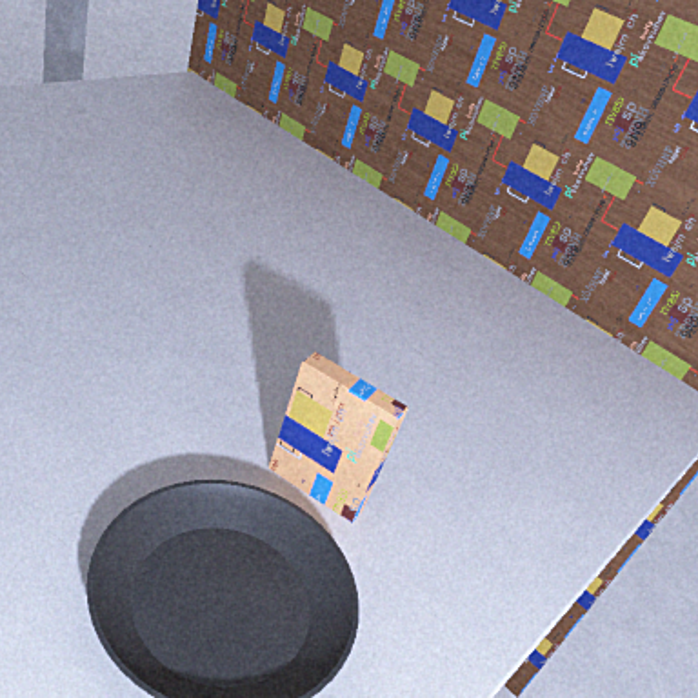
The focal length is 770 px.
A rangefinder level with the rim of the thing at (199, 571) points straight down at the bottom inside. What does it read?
2.0 centimetres
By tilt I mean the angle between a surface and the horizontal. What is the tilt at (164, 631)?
0°
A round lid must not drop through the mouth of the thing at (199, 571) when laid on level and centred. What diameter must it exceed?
18.3 centimetres
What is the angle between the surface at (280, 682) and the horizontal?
32°
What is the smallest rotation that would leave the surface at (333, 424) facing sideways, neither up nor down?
0°
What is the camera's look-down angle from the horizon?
35°
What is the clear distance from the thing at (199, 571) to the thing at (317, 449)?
3.9 centimetres
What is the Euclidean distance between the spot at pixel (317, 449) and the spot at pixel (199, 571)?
13.6 centimetres
